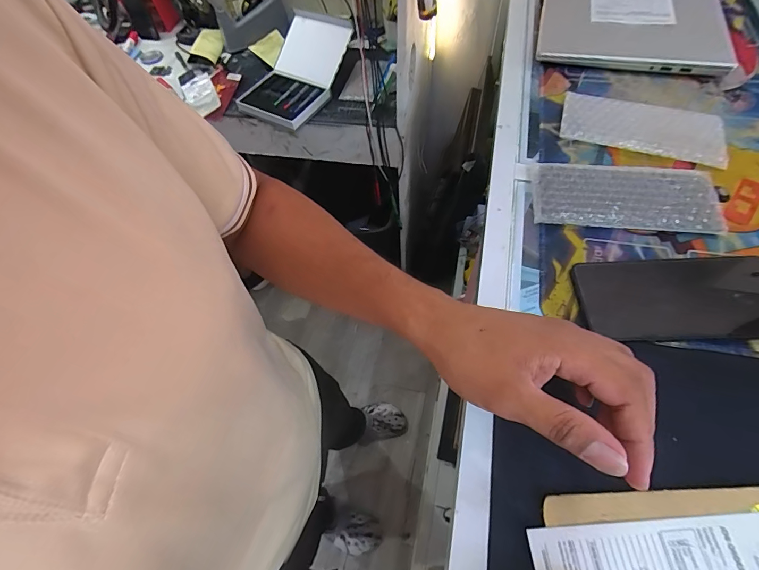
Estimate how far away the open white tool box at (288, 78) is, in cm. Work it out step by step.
Edges: (338, 18), (267, 122)
True span ~ 30.8 cm
Span in pixels = sqrt((338 - 267)**2 + (122 - 18)**2) = 126 px
Focal length ~ 380 px
Distance from the camera = focal length * true span / span in pixels = 380 * 30.8 / 126 = 92.9 cm
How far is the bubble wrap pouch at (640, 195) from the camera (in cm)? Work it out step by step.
Edges: (531, 193), (719, 203)
True span ~ 18.8 cm
Span in pixels = sqrt((719 - 531)**2 + (203 - 193)**2) = 188 px
Distance from the camera = focal length * true span / span in pixels = 380 * 18.8 / 188 = 38.0 cm
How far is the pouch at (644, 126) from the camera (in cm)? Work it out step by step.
Edges: (562, 112), (726, 144)
True span ~ 18.7 cm
Span in pixels = sqrt((726 - 562)**2 + (144 - 112)**2) = 167 px
Distance from the camera = focal length * true span / span in pixels = 380 * 18.7 / 167 = 42.6 cm
